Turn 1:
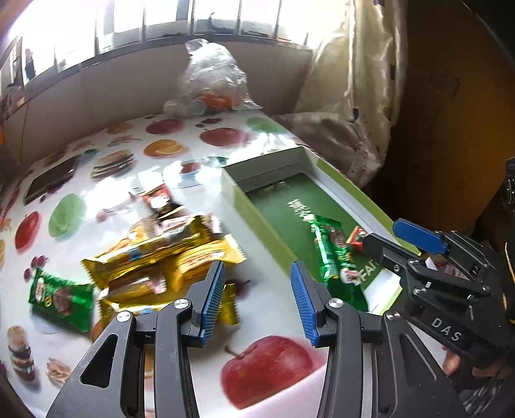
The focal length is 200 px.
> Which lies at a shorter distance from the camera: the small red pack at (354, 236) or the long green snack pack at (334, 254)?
long green snack pack
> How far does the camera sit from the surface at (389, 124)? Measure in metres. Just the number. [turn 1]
0.493
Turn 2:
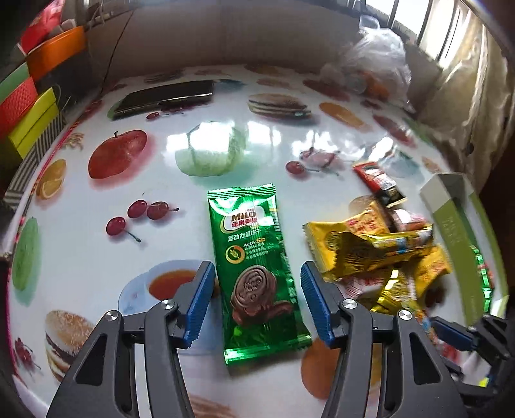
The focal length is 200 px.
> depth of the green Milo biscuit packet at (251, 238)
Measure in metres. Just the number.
0.131
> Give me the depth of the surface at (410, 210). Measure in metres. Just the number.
0.177
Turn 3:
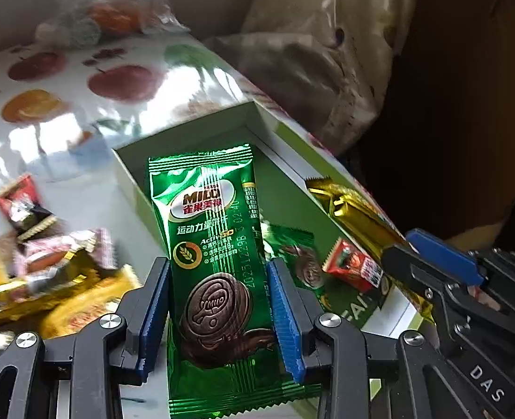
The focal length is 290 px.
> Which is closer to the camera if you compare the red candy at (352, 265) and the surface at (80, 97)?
red candy at (352, 265)
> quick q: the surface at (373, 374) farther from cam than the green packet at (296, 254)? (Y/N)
N
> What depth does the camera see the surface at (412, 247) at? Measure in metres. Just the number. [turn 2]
0.121
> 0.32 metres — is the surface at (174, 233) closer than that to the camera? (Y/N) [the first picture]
Y
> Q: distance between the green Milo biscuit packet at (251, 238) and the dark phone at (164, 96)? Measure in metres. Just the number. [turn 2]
0.261
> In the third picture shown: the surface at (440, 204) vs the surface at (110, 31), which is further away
surface at (440, 204)
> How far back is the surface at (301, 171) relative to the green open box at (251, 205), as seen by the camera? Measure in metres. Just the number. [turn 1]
0.104
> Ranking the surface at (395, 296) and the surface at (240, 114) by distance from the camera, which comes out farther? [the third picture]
surface at (240, 114)
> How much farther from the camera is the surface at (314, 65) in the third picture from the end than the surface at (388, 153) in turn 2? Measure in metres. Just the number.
0.306
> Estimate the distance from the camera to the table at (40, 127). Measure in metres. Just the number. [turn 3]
0.221
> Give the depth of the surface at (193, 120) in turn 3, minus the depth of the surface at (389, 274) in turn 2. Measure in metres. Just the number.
0.108
